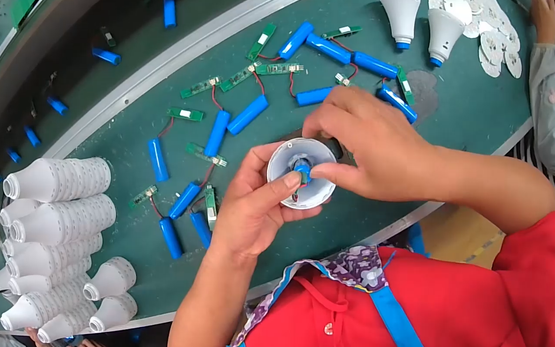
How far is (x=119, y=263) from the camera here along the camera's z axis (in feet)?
1.28

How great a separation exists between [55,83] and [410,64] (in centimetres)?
66.2

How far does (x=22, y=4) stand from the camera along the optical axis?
1.154 feet

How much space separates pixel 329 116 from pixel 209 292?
20.5cm

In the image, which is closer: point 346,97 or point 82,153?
point 346,97

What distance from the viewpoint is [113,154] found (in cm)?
39.0

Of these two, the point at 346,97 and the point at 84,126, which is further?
the point at 84,126

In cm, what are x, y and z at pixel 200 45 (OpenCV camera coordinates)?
(-11.0, -19.5, 36.1)

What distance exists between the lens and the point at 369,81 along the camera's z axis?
1.156 ft

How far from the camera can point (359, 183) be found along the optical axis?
8.34 inches

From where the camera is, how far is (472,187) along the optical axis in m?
0.19

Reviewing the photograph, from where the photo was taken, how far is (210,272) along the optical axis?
24.9cm

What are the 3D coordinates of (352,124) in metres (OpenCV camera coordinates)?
(0.058, -0.036, 0.194)

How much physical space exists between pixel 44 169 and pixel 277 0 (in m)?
0.41

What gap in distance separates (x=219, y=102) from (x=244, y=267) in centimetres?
23.2

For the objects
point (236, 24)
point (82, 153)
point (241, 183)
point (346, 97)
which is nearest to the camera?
point (346, 97)

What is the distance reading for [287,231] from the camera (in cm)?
38.6

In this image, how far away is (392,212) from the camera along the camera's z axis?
37.6 centimetres

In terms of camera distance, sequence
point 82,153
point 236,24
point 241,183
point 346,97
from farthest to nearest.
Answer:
point 82,153
point 236,24
point 241,183
point 346,97

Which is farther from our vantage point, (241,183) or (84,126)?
(84,126)

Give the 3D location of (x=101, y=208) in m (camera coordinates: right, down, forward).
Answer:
(-0.287, 0.062, 0.369)

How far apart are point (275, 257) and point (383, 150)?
266 millimetres

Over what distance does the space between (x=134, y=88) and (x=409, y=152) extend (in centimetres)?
40.3
